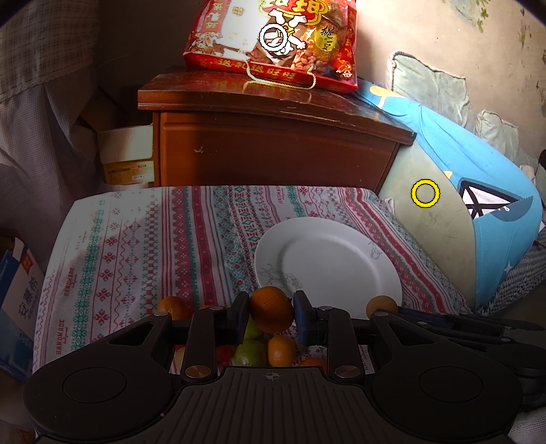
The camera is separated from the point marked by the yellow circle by 416 millimetres.
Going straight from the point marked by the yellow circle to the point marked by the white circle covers 439 millimetres.
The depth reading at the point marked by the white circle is 413 millimetres.
